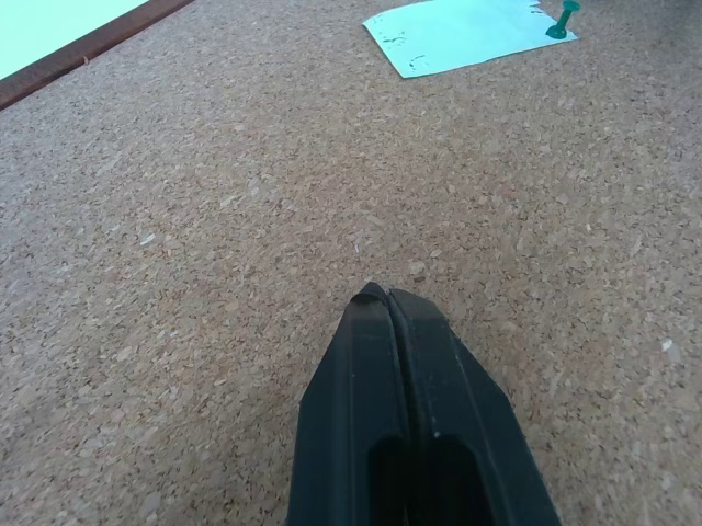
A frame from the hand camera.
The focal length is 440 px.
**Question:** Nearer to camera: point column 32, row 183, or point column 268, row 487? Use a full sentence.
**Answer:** When point column 32, row 183 and point column 268, row 487 are compared by distance to the camera, the closer is point column 268, row 487.

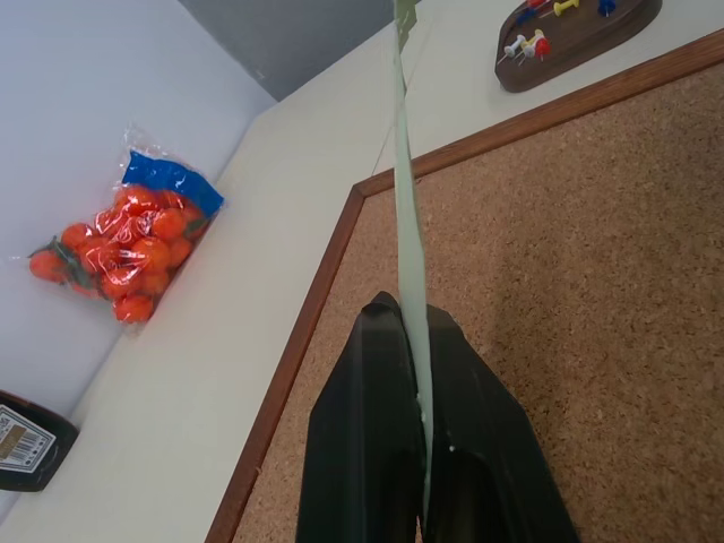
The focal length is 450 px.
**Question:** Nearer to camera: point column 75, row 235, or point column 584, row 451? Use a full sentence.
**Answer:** When point column 75, row 235 and point column 584, row 451 are compared by distance to the camera, the closer is point column 584, row 451.

